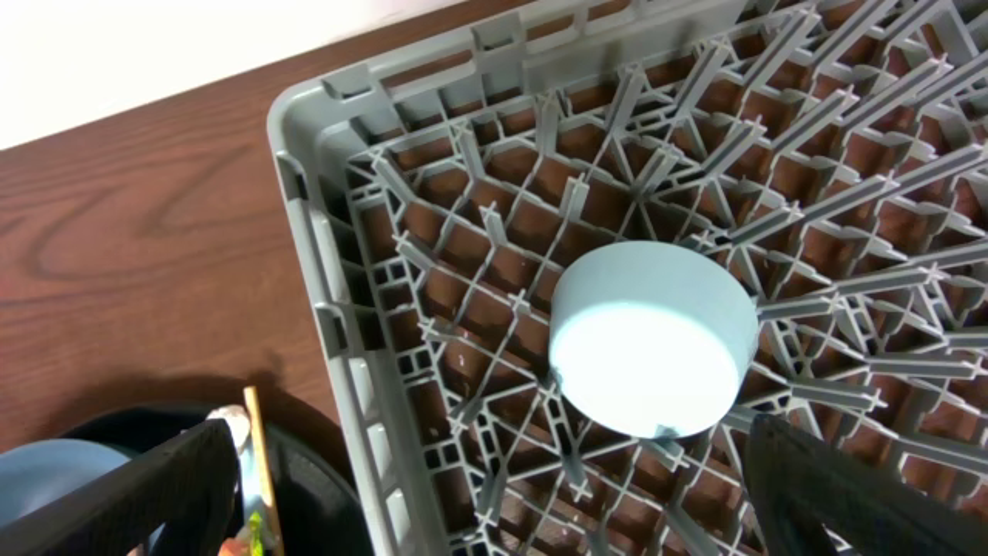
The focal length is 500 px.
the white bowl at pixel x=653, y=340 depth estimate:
9.8 inches
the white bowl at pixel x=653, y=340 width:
4.1 inches
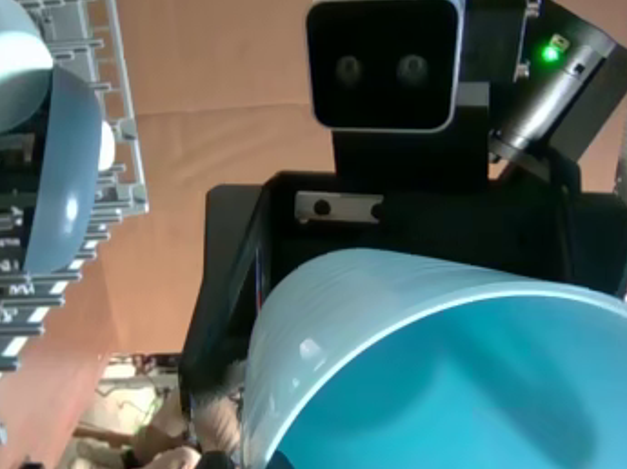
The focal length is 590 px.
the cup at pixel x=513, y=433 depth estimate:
5.0 inches
